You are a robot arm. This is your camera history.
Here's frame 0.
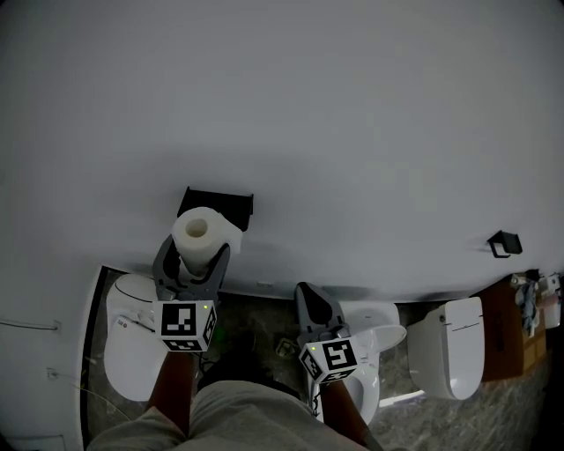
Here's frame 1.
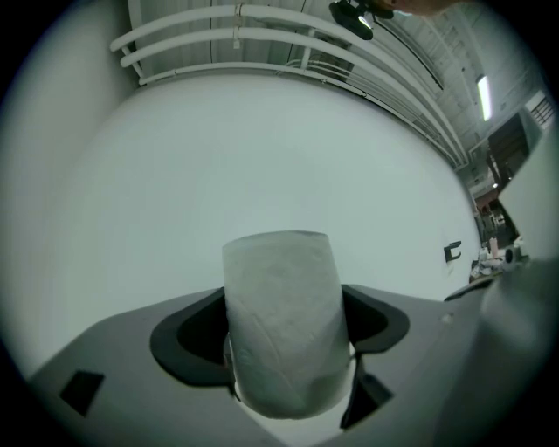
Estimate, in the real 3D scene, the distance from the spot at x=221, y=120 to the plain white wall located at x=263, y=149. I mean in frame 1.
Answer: About 22.7 cm.
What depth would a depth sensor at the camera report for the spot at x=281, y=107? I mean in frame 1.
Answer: About 49.0 cm.
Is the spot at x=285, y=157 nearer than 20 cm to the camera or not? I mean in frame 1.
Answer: No.
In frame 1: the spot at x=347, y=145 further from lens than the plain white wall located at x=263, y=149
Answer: Yes.
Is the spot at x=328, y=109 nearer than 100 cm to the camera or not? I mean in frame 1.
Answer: Yes.
